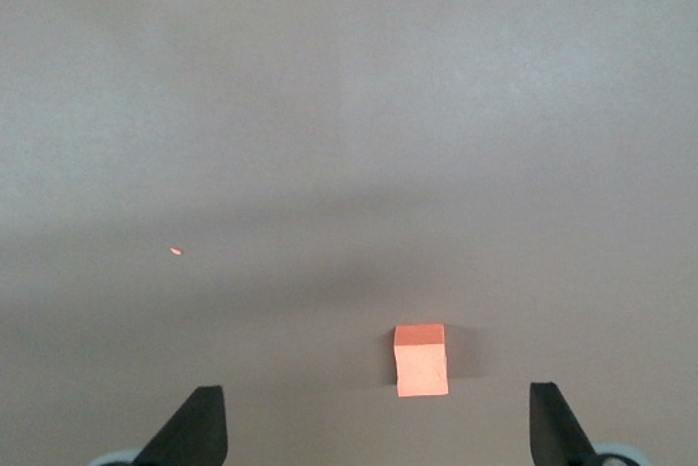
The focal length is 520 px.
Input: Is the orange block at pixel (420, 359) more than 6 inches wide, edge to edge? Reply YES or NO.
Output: NO.
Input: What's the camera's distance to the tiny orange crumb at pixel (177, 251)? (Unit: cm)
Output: 64.9 centimetres.
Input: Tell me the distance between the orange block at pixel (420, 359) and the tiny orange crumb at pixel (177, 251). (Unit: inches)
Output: 13.1 inches.
